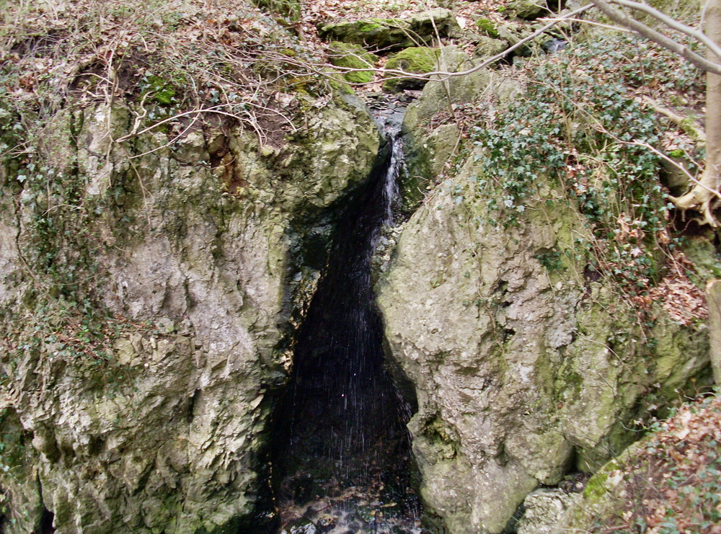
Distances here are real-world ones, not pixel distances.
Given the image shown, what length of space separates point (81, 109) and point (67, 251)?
156 centimetres

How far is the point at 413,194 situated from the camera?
583 centimetres

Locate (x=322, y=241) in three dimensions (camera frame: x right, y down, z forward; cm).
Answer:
(-47, -31, 550)

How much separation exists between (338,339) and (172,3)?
183 inches

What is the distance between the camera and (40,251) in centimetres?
481

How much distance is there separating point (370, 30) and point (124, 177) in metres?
4.90

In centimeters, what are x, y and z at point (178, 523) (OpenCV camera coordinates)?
(-213, 300, 520)

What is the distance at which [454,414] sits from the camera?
4.81 meters

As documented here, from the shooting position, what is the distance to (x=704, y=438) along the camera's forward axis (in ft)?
10.6

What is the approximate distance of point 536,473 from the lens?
4.40m

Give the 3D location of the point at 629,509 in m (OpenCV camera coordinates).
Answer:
(2.01, 1.82, 3.33)

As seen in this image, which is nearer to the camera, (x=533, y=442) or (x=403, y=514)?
(x=533, y=442)

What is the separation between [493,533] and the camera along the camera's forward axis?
4492mm

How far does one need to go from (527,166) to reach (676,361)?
88.4 inches

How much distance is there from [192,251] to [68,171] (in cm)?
149

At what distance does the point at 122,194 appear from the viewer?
4.84 m

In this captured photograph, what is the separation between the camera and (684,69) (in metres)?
4.74

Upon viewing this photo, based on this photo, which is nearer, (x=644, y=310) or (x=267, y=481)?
(x=644, y=310)

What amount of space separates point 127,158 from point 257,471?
3.88 meters

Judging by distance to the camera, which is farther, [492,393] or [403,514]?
[403,514]

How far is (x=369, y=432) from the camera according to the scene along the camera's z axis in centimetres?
591
